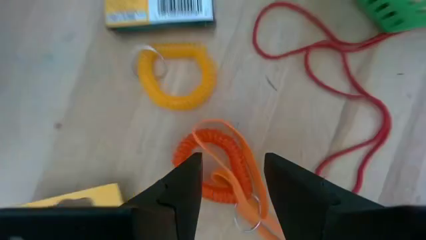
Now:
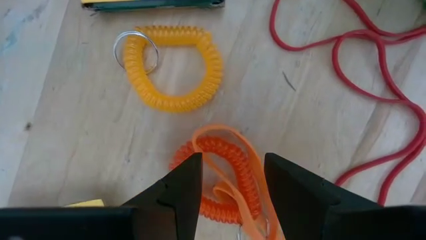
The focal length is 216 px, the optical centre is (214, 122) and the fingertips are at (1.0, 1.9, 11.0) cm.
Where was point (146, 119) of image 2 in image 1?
[155, 116]
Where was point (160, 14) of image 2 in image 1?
[167, 33]
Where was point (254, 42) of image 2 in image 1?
[241, 53]
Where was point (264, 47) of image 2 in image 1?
[249, 57]
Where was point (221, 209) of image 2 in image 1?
[219, 192]
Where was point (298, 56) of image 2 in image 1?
[277, 63]
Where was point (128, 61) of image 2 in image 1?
[141, 69]
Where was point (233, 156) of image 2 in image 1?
[228, 146]
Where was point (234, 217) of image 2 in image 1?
[230, 197]
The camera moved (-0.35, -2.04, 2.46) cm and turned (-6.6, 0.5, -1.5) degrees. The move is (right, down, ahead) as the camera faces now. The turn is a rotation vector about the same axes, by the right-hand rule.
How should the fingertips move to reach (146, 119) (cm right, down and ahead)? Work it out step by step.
In image 1: (155, 116)
Lens distortion: small
Without the rotation = (155, 116) rotated by (6.6, -0.5, 1.5) degrees = (153, 89)
Shift in y = 89 - 119 = -30 px
Pixels from centre = 89 - 122 = -33 px
Depth = (focal length * move down - pixels from centre * move ahead) / shift = (216 * (-2.04) - (-33) * 2.46) / (-30) = (-440.64 - (-81.18)) / (-30) = -359.46 / (-30) = 12.0 cm
Right of the camera = (x - centre x) * depth / focal length = (146 - 214) * 12.0 / 216 = -3.8 cm
Down from the camera = (y - centre y) * depth / focal length = (119 - 122) * 12.0 / 216 = -0.2 cm
From the fingertips = (right, down, depth) - fingertips = (-3.8, -0.2, 12.0) - (1.0, 1.9, 11.0) = (-4.8, -2.1, 1.0) cm
If I closed now, would that point be between the fingertips? no
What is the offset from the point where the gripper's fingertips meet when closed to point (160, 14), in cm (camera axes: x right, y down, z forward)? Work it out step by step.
In image 1: (167, 33)
Lens distortion: small
Without the rotation = (167, 33) rotated by (6.6, -0.5, 1.5) degrees = (165, 1)
Shift in y = 1 - 14 = -13 px
Pixels from centre = 1 - 122 = -121 px
Depth = (focal length * move down - pixels from centre * move ahead) / shift = (216 * (-2.04) - (-121) * 2.46) / (-13) = (-440.64 - (-297.66)) / (-13) = -142.98 / (-13) = 11.0 cm
Right of the camera = (x - centre x) * depth / focal length = (160 - 214) * 11.0 / 216 = -2.8 cm
Down from the camera = (y - centre y) * depth / focal length = (14 - 122) * 11.0 / 216 = -5.5 cm
From the fingertips = (right, down, depth) - fingertips = (-2.8, -5.5, 11.0) - (1.0, 1.9, 11.0) = (-3.8, -7.4, 0.0) cm
If I closed now, would that point be between the fingertips? no
